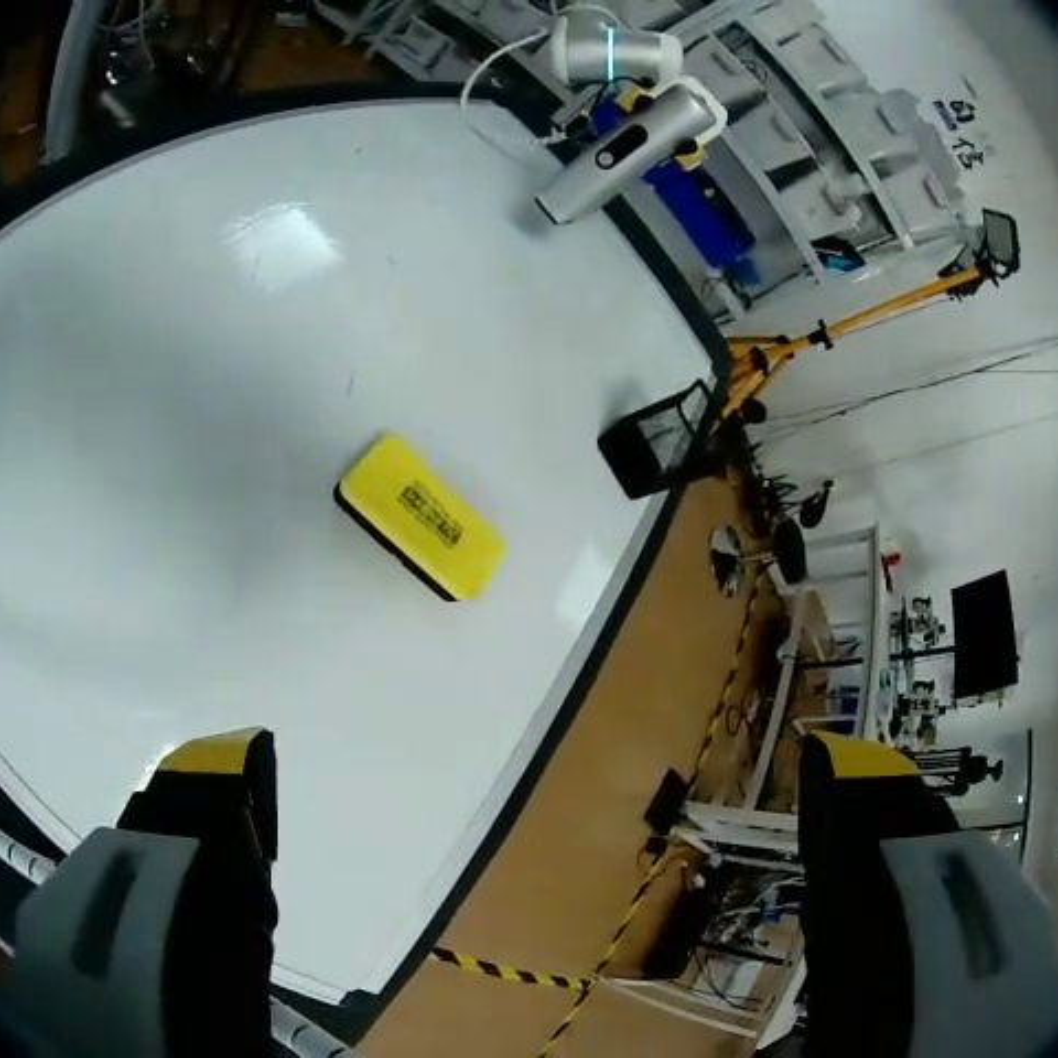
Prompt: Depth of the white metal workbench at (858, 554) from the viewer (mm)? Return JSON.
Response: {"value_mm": 2600}

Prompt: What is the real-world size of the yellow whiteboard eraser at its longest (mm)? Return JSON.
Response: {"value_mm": 109}

